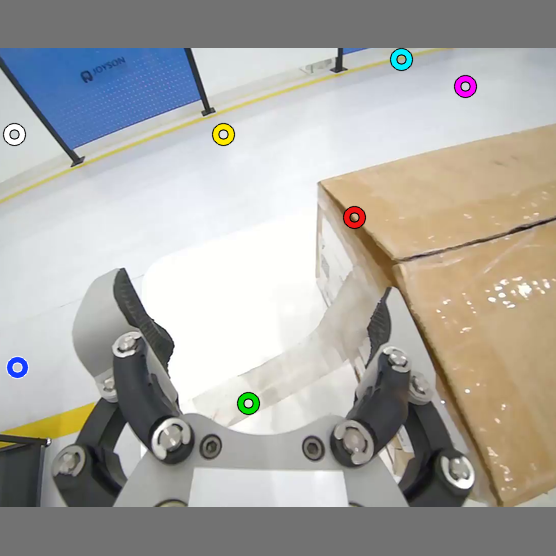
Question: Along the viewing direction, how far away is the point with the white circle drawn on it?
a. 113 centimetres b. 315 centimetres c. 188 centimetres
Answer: c

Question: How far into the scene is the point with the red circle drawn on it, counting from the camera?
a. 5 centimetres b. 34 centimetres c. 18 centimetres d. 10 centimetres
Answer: c

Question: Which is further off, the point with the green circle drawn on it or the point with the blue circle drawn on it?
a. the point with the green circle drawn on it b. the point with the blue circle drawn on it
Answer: b

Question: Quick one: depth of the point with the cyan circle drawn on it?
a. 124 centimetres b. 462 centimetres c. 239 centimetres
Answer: c

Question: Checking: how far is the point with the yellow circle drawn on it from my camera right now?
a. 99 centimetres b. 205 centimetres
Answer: b

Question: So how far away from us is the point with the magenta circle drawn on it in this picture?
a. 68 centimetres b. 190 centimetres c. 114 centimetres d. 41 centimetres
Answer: b

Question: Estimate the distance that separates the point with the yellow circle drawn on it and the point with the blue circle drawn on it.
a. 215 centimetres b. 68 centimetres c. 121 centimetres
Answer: a

